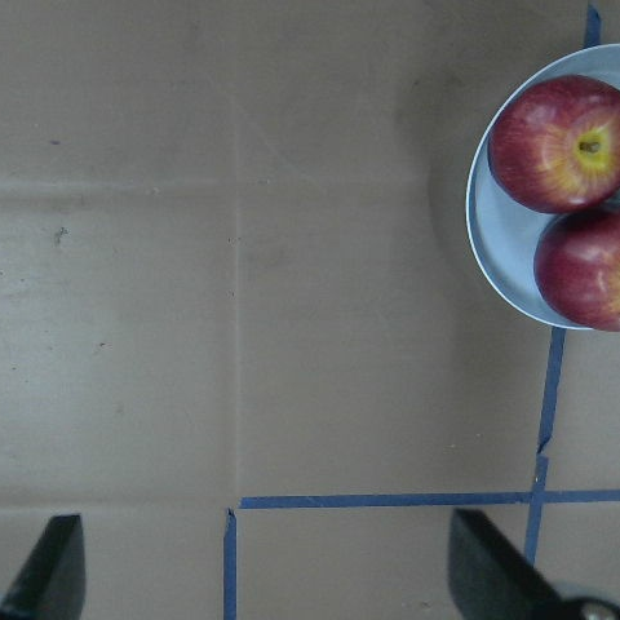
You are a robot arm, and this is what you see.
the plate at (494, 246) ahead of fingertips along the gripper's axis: 25.5 cm
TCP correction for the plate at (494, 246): right by 17.5 cm and up by 7.9 cm
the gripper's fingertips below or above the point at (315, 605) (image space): above
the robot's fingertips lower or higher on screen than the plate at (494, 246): lower
